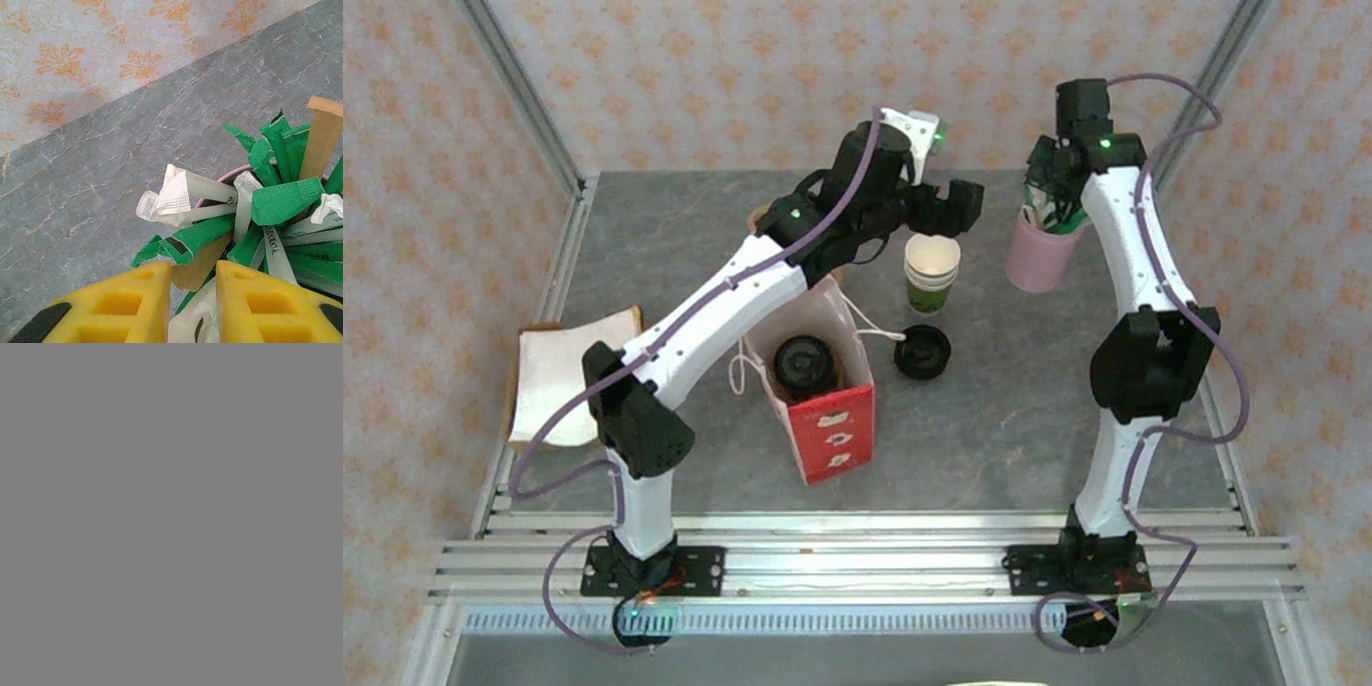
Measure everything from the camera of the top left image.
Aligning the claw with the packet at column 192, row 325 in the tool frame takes 0.1 centimeters to the left and 2.1 centimeters down.
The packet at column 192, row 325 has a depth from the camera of 9.9 centimeters.
